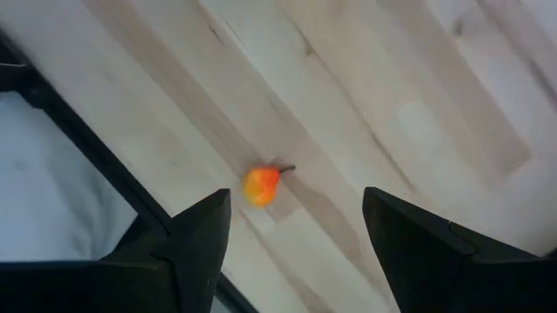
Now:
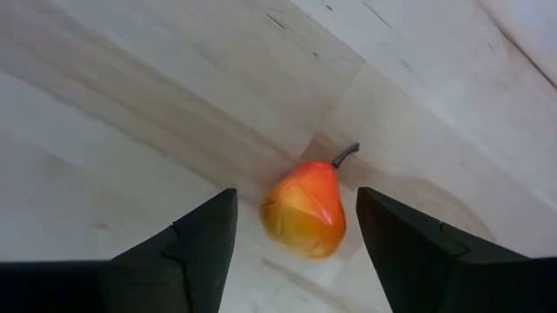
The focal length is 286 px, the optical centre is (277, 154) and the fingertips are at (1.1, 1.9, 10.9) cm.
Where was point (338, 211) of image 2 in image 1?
[273, 190]
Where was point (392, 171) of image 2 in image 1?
[308, 185]
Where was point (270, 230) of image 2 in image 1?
[242, 187]
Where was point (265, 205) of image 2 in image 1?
[242, 177]
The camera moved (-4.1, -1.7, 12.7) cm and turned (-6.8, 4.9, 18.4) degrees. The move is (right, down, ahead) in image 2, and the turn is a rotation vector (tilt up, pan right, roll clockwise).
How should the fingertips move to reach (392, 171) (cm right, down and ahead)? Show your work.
In image 1: (308, 185)
Lens distortion: small
With the camera's turn undone = (308, 185) rotated by (6.8, -4.9, -18.4) degrees = (286, 144)
Parallax in x = 286 - 392 = -106 px
Pixels from centre = 286 - 277 = 9 px
Depth = (focal length * move right - pixels from centre * move ahead) / parallax = (286 * (-4.1) - 9 * 12.7) / (-106) = (-1172.6 - 114.3) / (-106) = -1286.9 / (-106) = 12.1 cm
Right of the camera = (x - centre x) * depth / focal length = (392 - 277) * 12.1 / 286 = 4.9 cm
Down from the camera = (y - centre y) * depth / focal length = (171 - 154) * 12.1 / 286 = 0.7 cm
Offset = (right, down, depth) - fingertips = (4.9, 0.7, 12.1) - (1.1, 1.9, 10.9) = (3.8, -1.2, 1.2) cm
Would closing now pinch that exact spot? no
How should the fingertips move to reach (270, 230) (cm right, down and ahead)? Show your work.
In image 1: (242, 187)
Lens distortion: small
With the camera's turn undone = (242, 187) rotated by (6.8, -4.9, -18.4) degrees = (225, 167)
Parallax in y = 167 - 230 = -63 px
Pixels from centre = 167 - 154 = 13 px
Depth = (focal length * move down - pixels from centre * move ahead) / parallax = (286 * (-1.7) - 13 * 12.7) / (-63) = (-486.2 - 165.1) / (-63) = -651.3 / (-63) = 10.3 cm
Right of the camera = (x - centre x) * depth / focal length = (270 - 277) * 10.3 / 286 = -0.3 cm
Down from the camera = (y - centre y) * depth / focal length = (230 - 154) * 10.3 / 286 = 2.7 cm
Offset = (right, down, depth) - fingertips = (-0.3, 2.7, 10.3) - (1.1, 1.9, 10.9) = (-1.4, 0.8, -0.6) cm
Would closing now pinch that exact spot? yes
